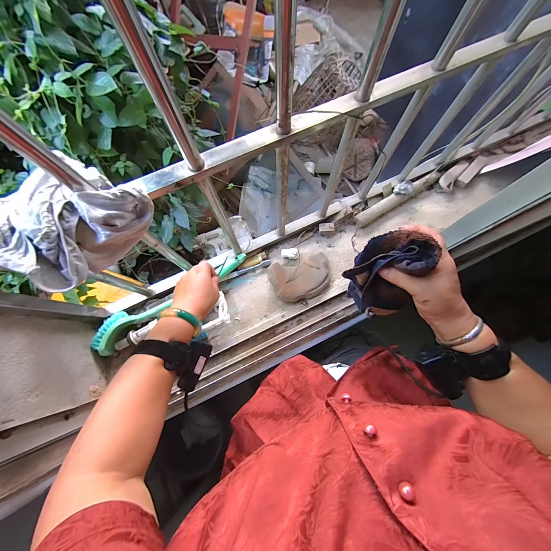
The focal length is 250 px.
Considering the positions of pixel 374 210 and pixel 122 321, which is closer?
pixel 122 321

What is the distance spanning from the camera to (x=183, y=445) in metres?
1.072

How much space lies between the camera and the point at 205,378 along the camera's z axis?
528 millimetres

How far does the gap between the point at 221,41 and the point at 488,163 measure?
224.8cm

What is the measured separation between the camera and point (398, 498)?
0.170 m

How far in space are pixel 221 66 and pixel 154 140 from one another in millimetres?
1445

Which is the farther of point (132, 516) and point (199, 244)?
point (199, 244)

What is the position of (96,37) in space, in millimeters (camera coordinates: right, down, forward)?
(-474, -630, 661)

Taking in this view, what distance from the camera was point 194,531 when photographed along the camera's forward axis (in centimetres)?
16.5

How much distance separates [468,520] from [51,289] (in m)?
0.397

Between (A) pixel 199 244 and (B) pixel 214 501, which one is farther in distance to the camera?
(A) pixel 199 244

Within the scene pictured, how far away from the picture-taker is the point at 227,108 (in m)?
1.953

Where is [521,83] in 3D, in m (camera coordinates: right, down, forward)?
(0.456, -0.357, 0.464)

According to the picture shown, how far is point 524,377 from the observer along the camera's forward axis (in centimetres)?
28.5

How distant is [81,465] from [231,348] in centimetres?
33.5

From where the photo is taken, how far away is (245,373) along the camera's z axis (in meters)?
0.551

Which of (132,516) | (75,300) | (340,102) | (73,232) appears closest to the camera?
(132,516)

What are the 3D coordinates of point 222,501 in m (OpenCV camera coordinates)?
(-0.036, 0.153, 0.169)

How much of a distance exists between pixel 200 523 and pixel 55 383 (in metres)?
0.423

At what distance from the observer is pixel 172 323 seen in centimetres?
34.1

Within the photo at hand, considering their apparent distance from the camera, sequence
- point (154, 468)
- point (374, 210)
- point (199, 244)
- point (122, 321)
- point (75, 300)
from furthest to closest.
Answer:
point (199, 244) > point (75, 300) > point (154, 468) > point (374, 210) > point (122, 321)

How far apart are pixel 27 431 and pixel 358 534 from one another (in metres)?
0.454

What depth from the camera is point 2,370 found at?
361 millimetres
